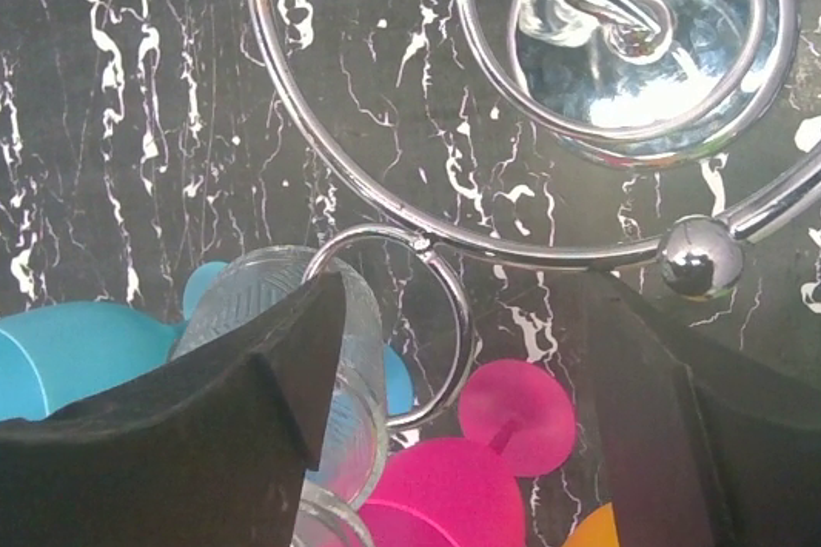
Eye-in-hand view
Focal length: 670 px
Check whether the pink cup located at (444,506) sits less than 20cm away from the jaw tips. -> yes
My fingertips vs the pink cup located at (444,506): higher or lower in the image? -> higher
